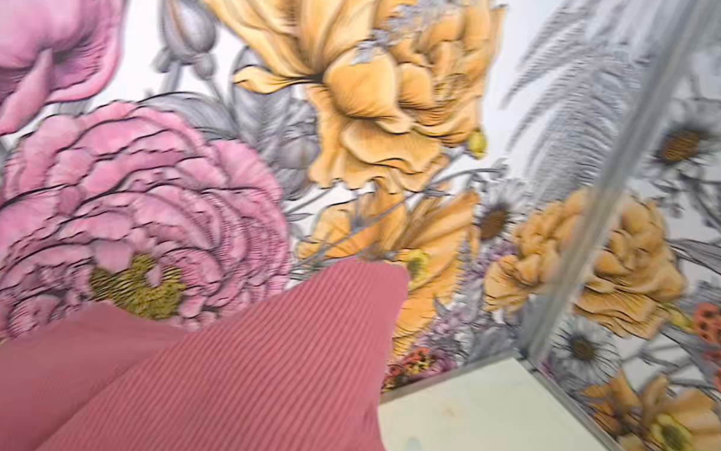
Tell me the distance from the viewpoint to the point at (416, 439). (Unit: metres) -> Around 0.656 m.
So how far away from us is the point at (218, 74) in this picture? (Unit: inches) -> I'd say 14.3 in.
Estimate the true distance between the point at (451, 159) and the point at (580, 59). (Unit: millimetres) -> Straight line: 204 mm.
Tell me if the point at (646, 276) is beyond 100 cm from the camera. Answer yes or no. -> no
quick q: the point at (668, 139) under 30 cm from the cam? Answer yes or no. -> no
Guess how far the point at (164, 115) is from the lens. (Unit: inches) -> 13.9 in from the camera.
